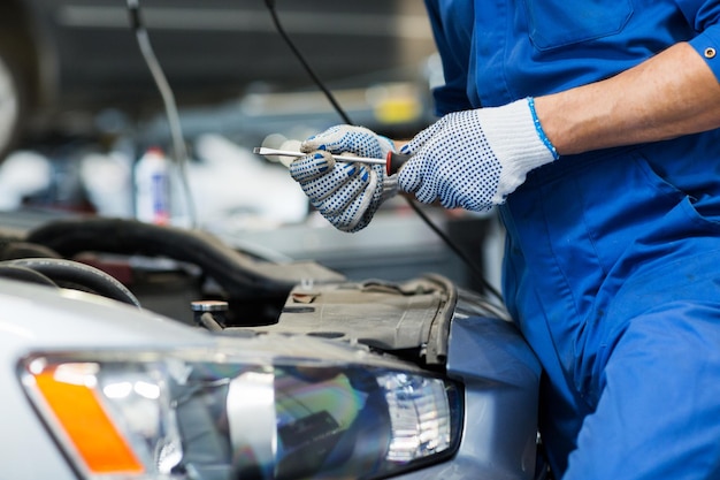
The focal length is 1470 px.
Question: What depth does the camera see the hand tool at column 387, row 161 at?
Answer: Approx. 153.0 centimetres.

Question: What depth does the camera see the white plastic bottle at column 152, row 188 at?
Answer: Approx. 430.7 centimetres.

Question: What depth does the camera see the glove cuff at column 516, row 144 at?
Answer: Approx. 145.6 centimetres.

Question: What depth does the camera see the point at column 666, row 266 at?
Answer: Approx. 144.4 centimetres.

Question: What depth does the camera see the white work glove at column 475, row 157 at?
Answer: Approx. 146.7 centimetres.

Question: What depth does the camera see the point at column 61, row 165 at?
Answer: Approx. 621.8 centimetres.

